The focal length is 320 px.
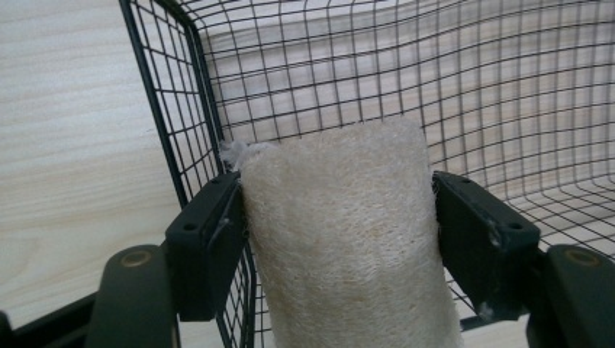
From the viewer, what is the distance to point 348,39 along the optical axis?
0.178 metres

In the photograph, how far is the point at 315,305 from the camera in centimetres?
7.7

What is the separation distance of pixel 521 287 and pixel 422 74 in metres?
0.153

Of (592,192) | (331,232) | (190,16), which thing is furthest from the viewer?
(592,192)

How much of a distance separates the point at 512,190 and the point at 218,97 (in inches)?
7.92

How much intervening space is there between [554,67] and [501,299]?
0.203 meters

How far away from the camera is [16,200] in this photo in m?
0.171

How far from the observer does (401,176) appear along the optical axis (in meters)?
0.077

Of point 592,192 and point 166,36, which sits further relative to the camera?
point 592,192

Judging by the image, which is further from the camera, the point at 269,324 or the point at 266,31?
the point at 269,324

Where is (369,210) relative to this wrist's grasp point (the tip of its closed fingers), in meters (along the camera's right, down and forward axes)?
(0.005, 0.001, -0.040)

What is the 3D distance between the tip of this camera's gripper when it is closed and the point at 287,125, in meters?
0.081

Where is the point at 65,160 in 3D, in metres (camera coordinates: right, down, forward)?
(-0.131, -0.008, 0.170)

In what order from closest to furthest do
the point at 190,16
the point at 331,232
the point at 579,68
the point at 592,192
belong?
the point at 331,232 → the point at 190,16 → the point at 579,68 → the point at 592,192

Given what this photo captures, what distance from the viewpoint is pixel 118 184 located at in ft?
0.578

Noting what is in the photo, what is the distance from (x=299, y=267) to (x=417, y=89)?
0.152 metres

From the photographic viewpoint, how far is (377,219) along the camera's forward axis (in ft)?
0.242

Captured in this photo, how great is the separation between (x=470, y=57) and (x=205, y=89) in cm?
15.8

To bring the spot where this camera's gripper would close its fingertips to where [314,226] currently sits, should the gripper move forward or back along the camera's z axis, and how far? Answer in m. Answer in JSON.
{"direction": "back", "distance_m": 0.039}

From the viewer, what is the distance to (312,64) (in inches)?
7.01

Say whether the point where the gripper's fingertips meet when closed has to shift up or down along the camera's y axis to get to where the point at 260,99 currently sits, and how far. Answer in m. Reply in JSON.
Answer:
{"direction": "up", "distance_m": 0.050}

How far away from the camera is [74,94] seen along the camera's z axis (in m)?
0.163

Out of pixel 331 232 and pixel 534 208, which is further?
pixel 534 208

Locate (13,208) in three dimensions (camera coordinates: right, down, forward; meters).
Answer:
(-0.161, 0.019, 0.171)

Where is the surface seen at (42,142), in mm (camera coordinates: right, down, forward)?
(-141, -17, 166)

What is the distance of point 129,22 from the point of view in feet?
0.287

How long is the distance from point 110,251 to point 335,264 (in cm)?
16.6
